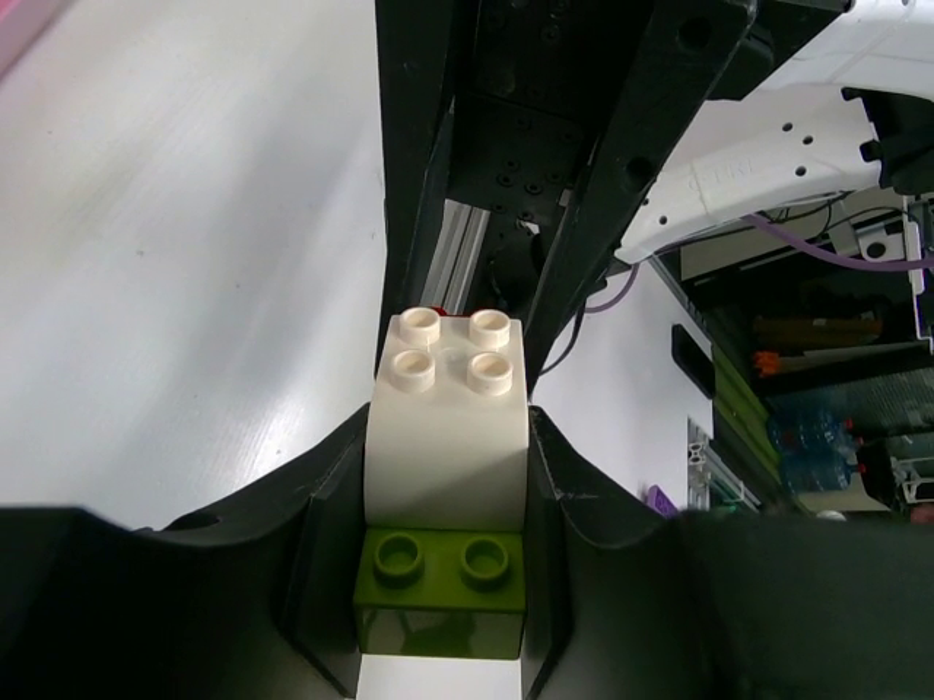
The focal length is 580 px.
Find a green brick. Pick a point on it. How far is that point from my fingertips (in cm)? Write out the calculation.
Where the fingertips would meet: at (443, 419), depth ≈ 14.9 cm
Green brick: at (440, 594), depth ≈ 10.5 cm
Ahead = object depth − fingertip depth = 10.5 − 14.9 = -4.4 cm
Right of the fingertips ≈ 0.1 cm
Down from the fingertips ≈ 2.7 cm
Straight-line distance = √(ahead² + right² + down²) = √((-4.4)² + 0.1² + 2.7²) = 5.2 cm
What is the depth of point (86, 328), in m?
0.314
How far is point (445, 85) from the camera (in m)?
0.147
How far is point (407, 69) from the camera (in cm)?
14.2
